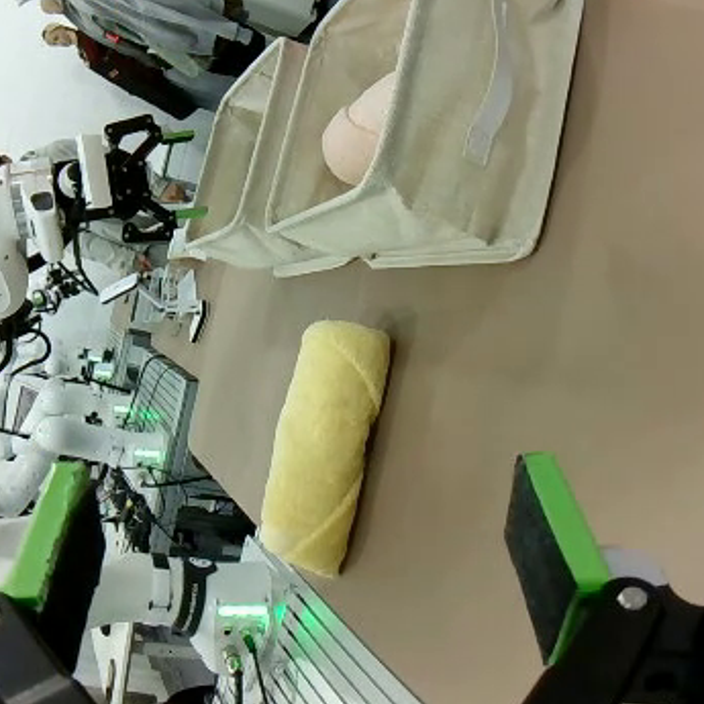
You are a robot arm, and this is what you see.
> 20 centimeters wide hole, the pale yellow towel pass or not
yes
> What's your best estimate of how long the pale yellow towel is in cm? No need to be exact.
I'd guess 21 centimeters.
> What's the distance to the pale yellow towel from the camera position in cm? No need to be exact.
Maybe 61 centimeters.
